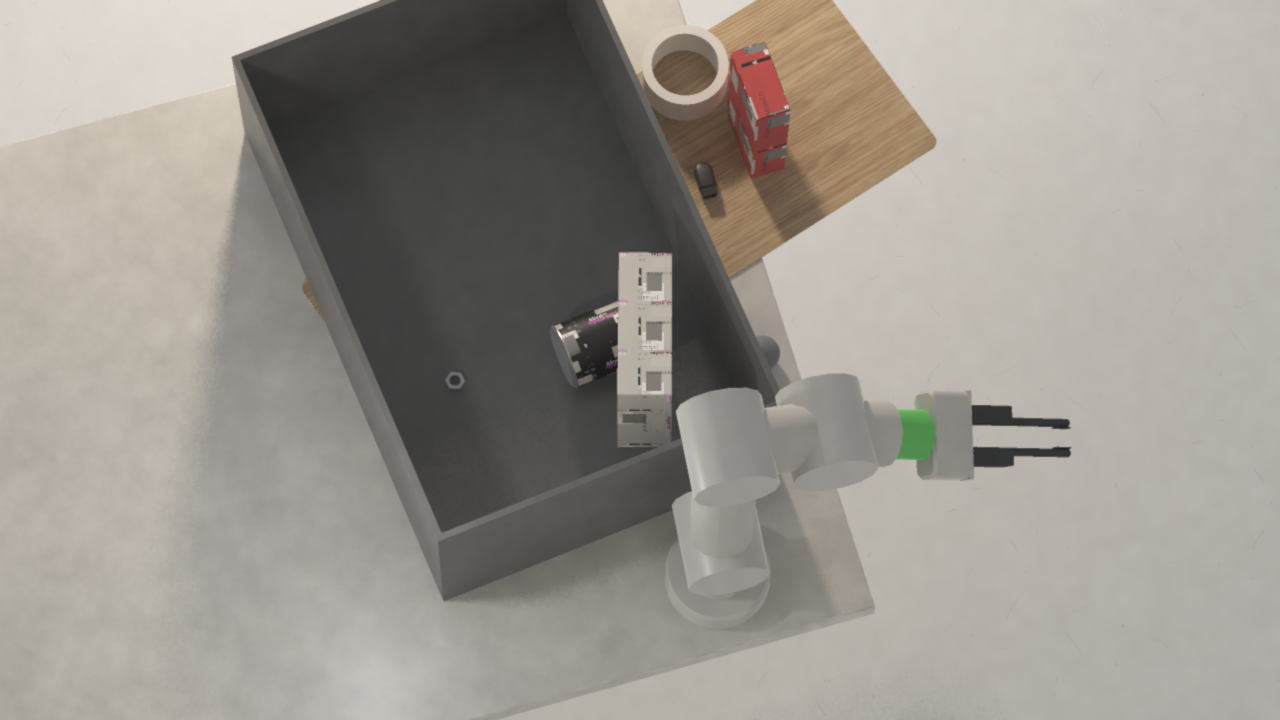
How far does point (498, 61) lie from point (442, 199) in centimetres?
18.0

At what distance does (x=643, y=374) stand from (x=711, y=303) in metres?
0.194

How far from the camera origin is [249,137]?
5504 millimetres

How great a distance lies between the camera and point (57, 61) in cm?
627.5

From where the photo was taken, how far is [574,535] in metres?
5.336

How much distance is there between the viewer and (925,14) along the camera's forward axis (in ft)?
20.703

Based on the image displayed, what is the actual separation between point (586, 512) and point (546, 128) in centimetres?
50.8

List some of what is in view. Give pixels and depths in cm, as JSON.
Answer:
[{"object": "nut", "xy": [451, 377], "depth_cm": 544.0}, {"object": "box", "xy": [644, 349], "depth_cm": 524.4}]

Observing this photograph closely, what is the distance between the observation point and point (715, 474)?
4893 millimetres

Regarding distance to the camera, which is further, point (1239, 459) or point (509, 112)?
point (1239, 459)

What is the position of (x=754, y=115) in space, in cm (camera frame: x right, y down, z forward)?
(12.6, -26.8, 536.8)

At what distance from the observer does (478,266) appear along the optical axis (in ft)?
18.014

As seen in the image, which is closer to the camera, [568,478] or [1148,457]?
[568,478]

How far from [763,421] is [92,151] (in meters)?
1.004

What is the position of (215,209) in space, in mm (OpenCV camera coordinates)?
(-478, -170, 5513)

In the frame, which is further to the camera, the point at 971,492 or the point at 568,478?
the point at 971,492

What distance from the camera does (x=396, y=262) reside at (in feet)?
18.016

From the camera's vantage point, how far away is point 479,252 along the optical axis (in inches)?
216.39
